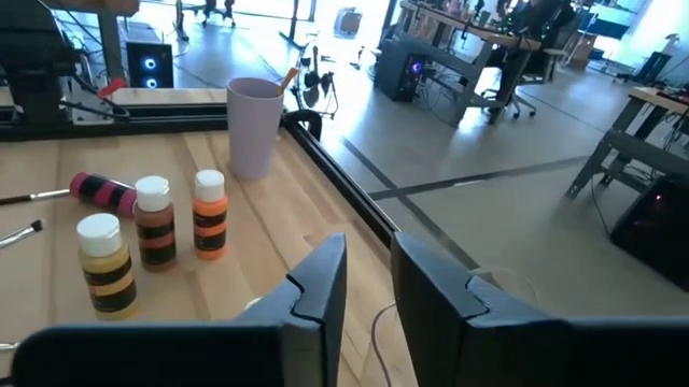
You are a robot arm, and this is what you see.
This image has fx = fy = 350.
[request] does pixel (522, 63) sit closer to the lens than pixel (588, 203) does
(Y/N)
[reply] N
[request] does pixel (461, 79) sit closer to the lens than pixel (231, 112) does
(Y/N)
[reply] N
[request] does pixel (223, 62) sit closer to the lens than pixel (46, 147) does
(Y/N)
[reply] N
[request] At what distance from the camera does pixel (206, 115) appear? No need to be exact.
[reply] 64 centimeters
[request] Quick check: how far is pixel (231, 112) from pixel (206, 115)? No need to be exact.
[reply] 20 centimeters
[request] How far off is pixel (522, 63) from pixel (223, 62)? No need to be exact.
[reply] 281 centimeters
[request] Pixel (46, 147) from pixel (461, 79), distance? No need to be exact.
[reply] 345 centimeters
